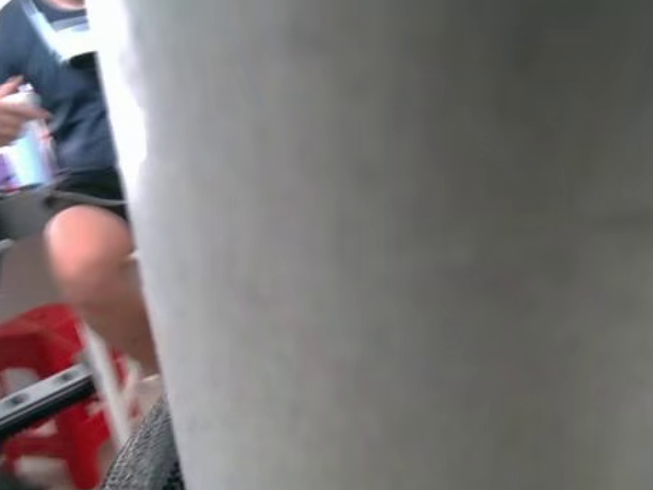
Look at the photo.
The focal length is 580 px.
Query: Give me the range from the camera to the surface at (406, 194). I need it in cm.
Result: 4.5 cm
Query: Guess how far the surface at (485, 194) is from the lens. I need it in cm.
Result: 4.5 cm
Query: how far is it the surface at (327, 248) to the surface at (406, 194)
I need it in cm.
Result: 0.8 cm
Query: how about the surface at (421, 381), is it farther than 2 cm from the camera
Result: yes
